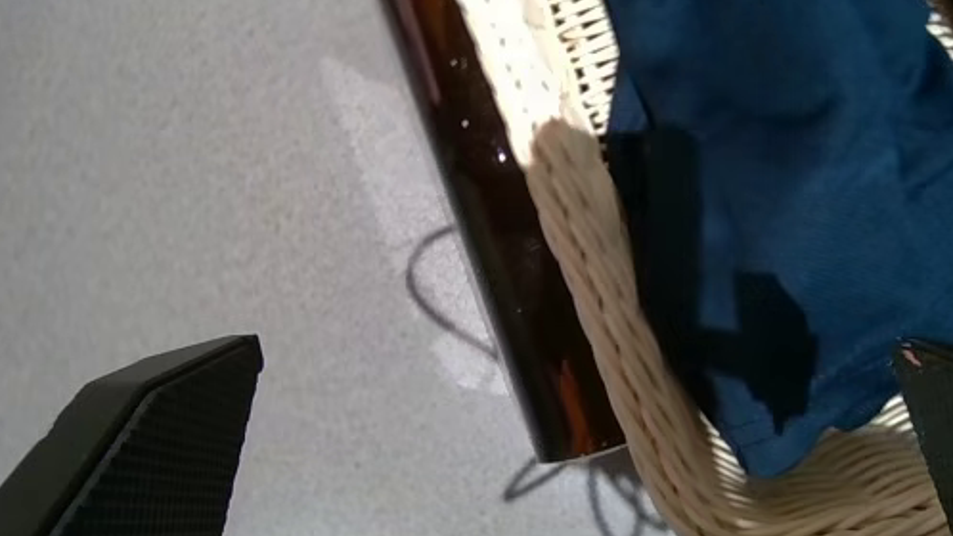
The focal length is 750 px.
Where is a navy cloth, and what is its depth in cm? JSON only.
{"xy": [827, 205], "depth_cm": 22.1}
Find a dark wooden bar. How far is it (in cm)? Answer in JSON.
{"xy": [546, 351], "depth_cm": 26.5}
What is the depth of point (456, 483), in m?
0.637
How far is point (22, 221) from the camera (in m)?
0.695
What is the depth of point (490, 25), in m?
0.217
